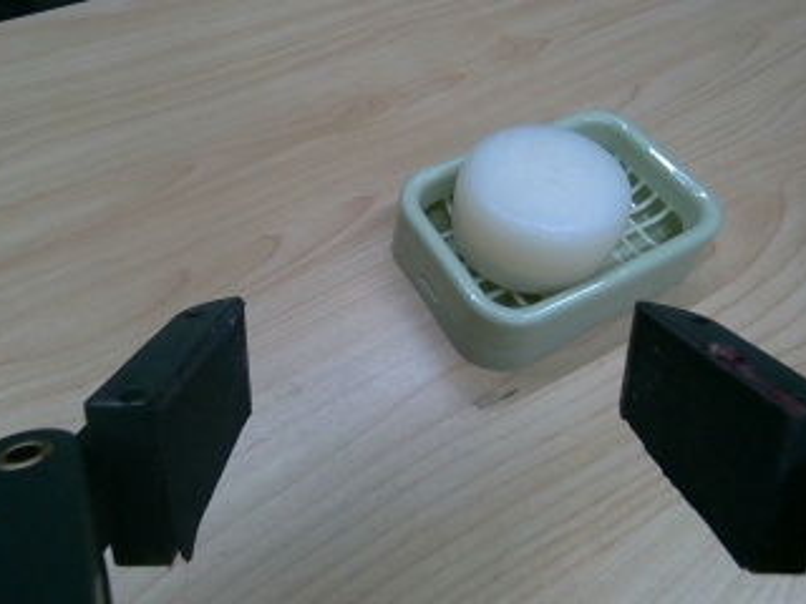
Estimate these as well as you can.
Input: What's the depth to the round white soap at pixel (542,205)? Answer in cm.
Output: About 19.5 cm.
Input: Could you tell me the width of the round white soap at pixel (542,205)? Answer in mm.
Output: About 62 mm.
